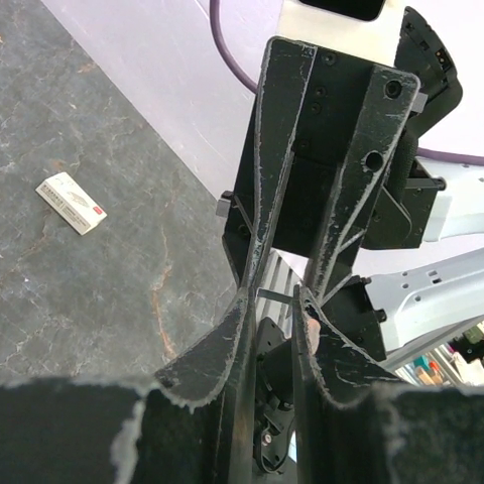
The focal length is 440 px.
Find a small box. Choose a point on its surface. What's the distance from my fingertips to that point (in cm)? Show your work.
Where the fingertips would meet: at (274, 297), depth ≈ 14.9 cm
Small box: at (61, 191), depth ≈ 37.8 cm
Ahead = object depth - fingertip depth = 37.8 - 14.9 = 22.9 cm
Right of the fingertips ≈ -18.9 cm
Down from the fingertips ≈ -6.4 cm
Total distance = √(ahead² + right² + down²) = √(22.9² + (-18.9)² + (-6.4)²) = 30.4 cm
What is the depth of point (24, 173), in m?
0.377
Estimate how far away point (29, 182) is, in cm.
37.6
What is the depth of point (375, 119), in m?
0.187
